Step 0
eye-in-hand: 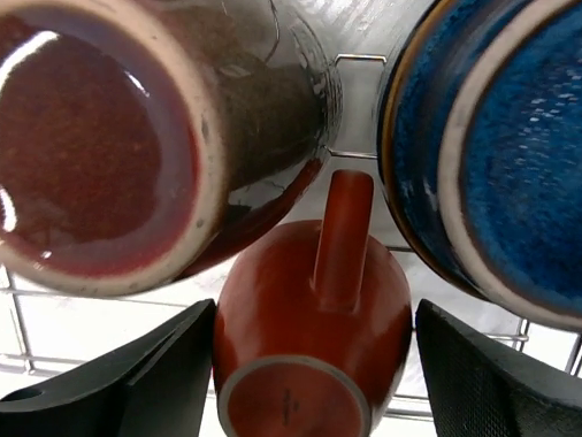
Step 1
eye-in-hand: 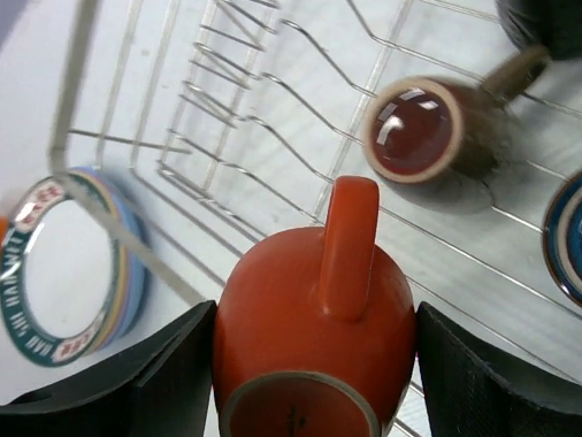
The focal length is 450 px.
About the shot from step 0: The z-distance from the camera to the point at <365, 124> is 16 cm.
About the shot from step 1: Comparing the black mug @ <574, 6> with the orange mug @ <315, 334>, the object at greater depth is the black mug.
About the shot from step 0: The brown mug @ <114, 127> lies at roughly 6 cm from the camera.
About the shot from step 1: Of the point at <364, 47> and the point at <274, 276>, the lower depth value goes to the point at <274, 276>.
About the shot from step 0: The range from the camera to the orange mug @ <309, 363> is 10 cm.
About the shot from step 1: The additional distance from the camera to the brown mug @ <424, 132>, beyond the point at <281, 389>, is 7 cm.
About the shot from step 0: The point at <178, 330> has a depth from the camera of 11 cm.
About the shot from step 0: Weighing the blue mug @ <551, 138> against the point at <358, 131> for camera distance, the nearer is the blue mug @ <551, 138>.
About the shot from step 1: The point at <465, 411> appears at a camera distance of 9 cm.
